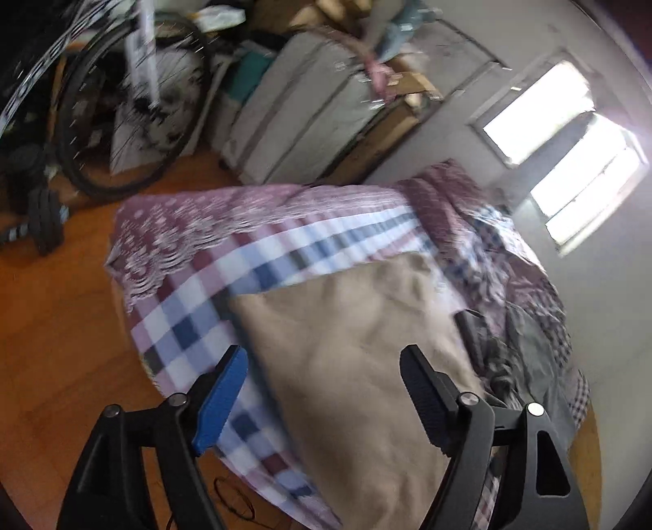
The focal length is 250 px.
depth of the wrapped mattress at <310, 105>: 720 millimetres
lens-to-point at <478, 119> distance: 1024 millimetres
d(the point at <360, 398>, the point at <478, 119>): 1621 millimetres
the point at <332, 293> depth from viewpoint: 237 millimetres
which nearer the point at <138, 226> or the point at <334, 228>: The point at <138, 226>
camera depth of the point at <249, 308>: 202 millimetres
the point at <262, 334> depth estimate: 196 millimetres
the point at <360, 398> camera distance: 197 millimetres
